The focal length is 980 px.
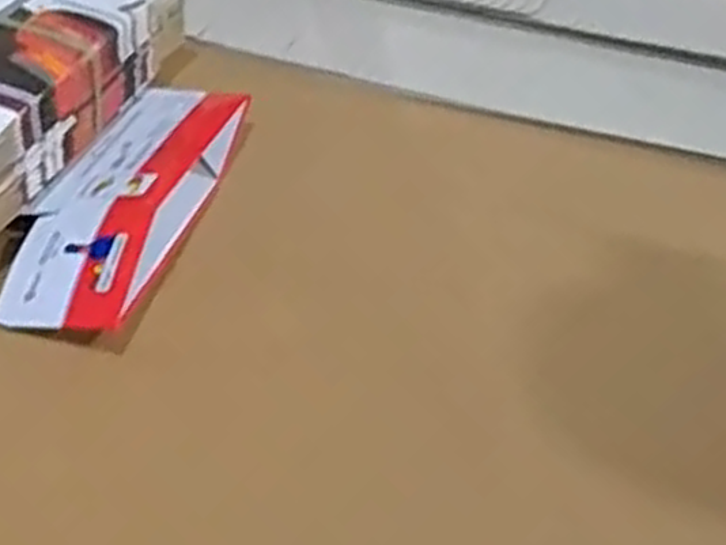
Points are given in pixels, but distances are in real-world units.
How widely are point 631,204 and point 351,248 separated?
0.820ft

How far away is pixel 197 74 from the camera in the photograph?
1041 mm

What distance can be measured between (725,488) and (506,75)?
1.806 feet

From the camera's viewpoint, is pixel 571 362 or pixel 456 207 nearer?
pixel 571 362

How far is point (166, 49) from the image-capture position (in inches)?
41.01

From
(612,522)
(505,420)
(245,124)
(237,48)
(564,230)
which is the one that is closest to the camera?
(612,522)

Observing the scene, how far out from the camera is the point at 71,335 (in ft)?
2.388

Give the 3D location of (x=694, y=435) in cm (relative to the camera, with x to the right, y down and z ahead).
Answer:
(24.0, 11.8, 72.7)

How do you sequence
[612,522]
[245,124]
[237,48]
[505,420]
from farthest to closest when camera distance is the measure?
1. [237,48]
2. [245,124]
3. [505,420]
4. [612,522]

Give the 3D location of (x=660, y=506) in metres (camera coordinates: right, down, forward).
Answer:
(0.207, 0.163, 0.699)

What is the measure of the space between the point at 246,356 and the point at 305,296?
0.245 ft

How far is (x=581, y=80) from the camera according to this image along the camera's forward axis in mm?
1086

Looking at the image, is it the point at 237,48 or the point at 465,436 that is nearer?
the point at 465,436

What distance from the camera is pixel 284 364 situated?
0.824m

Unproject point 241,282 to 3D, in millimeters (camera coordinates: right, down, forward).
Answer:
(-107, 8, 849)

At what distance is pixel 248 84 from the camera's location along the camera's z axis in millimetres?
1027

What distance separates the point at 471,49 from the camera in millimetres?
1120

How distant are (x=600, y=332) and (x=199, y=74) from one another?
1.688ft

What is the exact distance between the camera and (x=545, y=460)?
2.467 feet

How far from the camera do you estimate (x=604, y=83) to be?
3.570ft

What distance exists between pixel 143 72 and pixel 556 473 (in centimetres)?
56.2

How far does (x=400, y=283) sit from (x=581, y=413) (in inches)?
7.50

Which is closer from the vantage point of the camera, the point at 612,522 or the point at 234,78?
the point at 612,522
